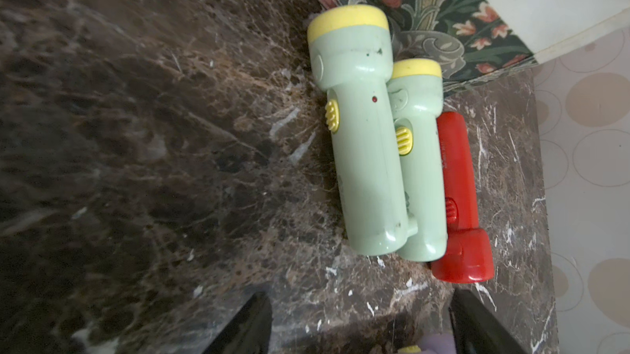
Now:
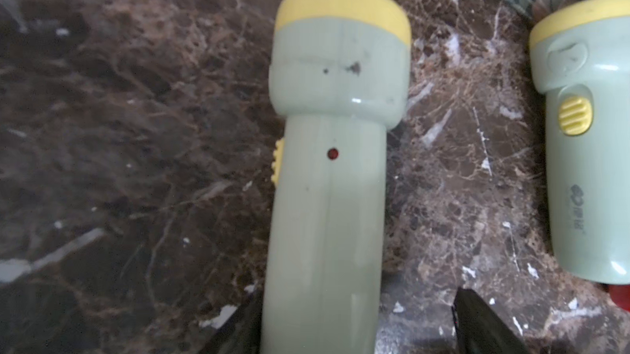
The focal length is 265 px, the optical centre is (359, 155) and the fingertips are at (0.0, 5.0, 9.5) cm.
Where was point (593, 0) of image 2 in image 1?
[410, 61]
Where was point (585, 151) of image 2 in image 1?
[409, 166]
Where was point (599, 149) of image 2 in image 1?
[417, 165]
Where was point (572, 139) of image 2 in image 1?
[401, 157]
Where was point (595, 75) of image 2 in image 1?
[413, 112]
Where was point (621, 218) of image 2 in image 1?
[430, 213]
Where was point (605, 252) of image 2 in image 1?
[423, 239]
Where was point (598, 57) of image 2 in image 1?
[414, 100]
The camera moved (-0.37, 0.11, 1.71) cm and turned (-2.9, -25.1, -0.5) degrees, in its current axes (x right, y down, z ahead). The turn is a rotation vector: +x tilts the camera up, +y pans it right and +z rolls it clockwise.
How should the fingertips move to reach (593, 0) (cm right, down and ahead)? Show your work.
Same point in image 1: (410, 61)
Lens distortion: small
Corrected for the turn = (410, 61) rotated by (2.9, 25.1, 0.5) degrees = (556, 24)
Shift in x = 556 − 593 = -37 px
Pixels from centre = 556 − 359 = 197 px
Depth = (focal length × move right − pixels from centre × move ahead) / shift = (265 × (-0.37) − 197 × 1.71) / (-37) = (-98.05 − 336.87) / (-37) = -434.92 / (-37) = 11.8 cm
Right of the camera ≈ 10.5 cm
Down from the camera ≈ -6.5 cm
Offset = (right, down, depth) − fingertips = (10.5, -6.5, 11.8) − (0.0, 5.0, 9.5) = (10.5, -11.5, 2.3) cm
Would the fingertips close on that exact spot? no
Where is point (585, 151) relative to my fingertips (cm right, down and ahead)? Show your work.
Same point in image 1: (409, 166)
Lens distortion: small
Corrected for the turn = (409, 166) rotated by (2.9, 25.1, 0.5) degrees = (550, 154)
Shift in x = 550 − 585 = -35 px
Pixels from centre = 550 − 359 = 191 px
Depth = (focal length × move right − pixels from centre × move ahead) / shift = (265 × (-0.37) − 191 × 1.71) / (-35) = (-98.05 − 326.61) / (-35) = -424.66 / (-35) = 12.1 cm
Right of the camera = (x − centre x) × depth / focal length = (585 − 359) × 12.1 / 265 = 10.3 cm
Down from the camera = (y − centre y) × depth / focal length = (151 − 155) × 12.1 / 265 = -0.2 cm
Offset = (right, down, depth) − fingertips = (10.3, -0.2, 12.1) − (0.0, 5.0, 9.5) = (10.3, -5.2, 2.6) cm
Would the fingertips close on that exact spot? no
